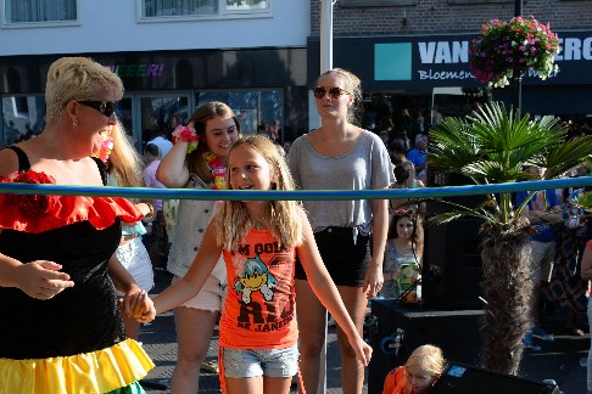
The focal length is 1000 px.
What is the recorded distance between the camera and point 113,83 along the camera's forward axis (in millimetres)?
3150

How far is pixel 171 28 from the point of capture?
2136 cm

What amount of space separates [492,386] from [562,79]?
1743 centimetres

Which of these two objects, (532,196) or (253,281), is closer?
(253,281)

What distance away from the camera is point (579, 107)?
21352 mm

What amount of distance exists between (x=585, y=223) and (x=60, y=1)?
14772 mm

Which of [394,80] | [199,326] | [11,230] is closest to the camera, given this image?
[11,230]

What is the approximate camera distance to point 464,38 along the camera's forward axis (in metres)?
20.9

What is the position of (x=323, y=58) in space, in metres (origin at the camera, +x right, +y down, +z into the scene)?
(0.15, -0.79, 5.83)

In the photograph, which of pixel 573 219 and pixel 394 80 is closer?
pixel 573 219

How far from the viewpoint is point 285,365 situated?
141 inches

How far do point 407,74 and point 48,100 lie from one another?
1828 cm

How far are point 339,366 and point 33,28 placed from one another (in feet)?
49.6

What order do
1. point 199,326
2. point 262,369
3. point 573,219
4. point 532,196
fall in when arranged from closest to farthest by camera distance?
point 262,369, point 199,326, point 532,196, point 573,219

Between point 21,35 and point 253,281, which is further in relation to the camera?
point 21,35

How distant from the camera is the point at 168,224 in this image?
24.5 ft

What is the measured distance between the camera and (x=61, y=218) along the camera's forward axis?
3.02 meters

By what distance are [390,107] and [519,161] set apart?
51.2ft

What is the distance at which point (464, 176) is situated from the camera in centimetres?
628

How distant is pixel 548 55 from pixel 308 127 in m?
7.04

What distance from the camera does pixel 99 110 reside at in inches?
123

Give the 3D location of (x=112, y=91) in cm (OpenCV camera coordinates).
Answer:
(-58, -33, 314)

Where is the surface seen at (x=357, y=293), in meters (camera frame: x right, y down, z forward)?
(0.30, 0.48, 4.99)
